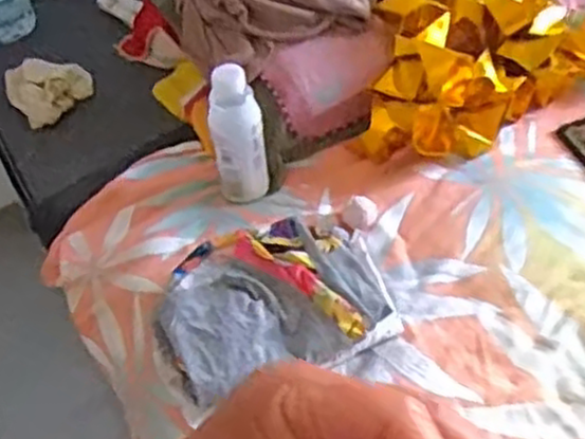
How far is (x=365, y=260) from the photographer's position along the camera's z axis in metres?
0.896

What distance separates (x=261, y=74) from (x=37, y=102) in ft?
1.121

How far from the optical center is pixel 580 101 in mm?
1090

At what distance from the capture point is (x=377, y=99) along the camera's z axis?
3.304 ft

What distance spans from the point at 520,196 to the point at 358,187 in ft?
0.660

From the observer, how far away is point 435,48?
38.66 inches

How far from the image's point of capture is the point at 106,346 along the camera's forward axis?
0.906 metres

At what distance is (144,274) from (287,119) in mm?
275

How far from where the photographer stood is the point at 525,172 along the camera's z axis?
1.029 meters

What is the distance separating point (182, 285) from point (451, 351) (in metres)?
0.305

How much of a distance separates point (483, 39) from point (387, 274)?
35.6 centimetres

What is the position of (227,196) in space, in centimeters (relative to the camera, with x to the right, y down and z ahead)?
(-8.2, -2.9, 99.3)

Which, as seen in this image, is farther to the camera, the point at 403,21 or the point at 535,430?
the point at 403,21

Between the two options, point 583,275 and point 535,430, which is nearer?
point 535,430

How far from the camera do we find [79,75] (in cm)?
115.7

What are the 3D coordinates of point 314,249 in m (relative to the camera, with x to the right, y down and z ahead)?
(0.024, 0.033, 0.877)

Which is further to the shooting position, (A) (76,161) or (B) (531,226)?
(A) (76,161)

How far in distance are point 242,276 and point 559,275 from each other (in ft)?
1.212

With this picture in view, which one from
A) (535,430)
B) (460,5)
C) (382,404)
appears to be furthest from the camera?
(460,5)

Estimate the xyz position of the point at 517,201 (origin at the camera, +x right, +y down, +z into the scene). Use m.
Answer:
(0.276, -0.022, 1.006)

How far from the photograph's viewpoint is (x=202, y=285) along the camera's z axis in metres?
0.862

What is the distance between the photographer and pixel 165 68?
1171mm

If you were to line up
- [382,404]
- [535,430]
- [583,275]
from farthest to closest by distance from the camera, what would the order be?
[583,275] > [535,430] > [382,404]
